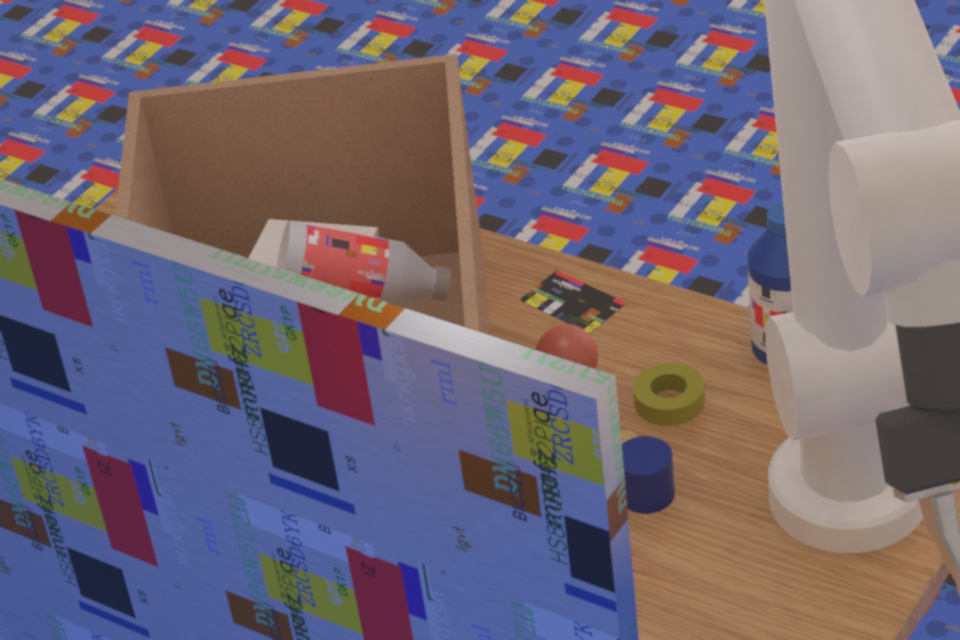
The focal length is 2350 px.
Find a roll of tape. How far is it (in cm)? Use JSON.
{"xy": [673, 406], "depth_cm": 203.3}
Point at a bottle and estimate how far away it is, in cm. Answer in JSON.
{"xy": [361, 264], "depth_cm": 205.5}
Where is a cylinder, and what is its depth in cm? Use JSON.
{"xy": [648, 474], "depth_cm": 193.4}
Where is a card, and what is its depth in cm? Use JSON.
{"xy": [572, 301], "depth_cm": 218.7}
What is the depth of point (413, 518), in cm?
136.3
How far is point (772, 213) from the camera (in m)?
2.02
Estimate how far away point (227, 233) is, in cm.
223.1
